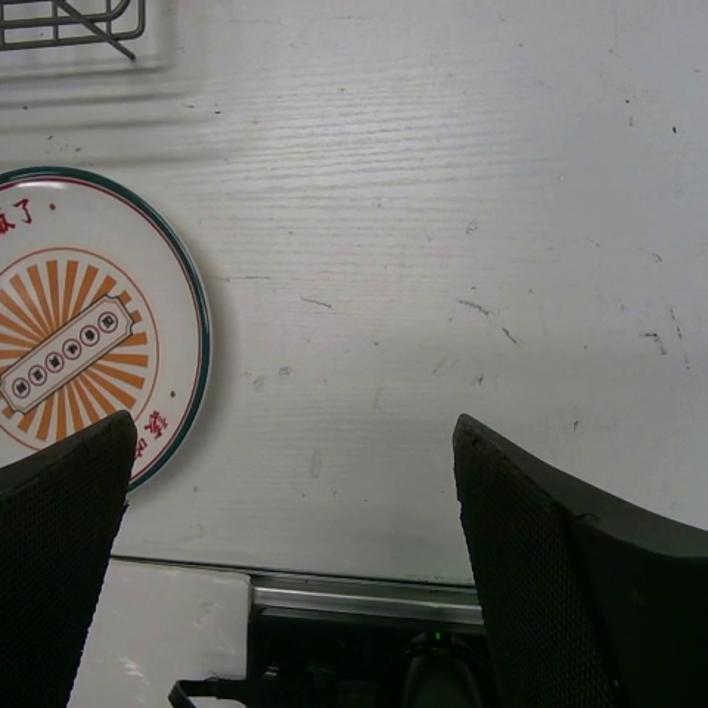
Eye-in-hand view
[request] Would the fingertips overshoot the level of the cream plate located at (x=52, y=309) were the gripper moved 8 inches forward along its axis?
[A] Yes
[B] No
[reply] A
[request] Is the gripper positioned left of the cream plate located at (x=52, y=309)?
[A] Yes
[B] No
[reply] B
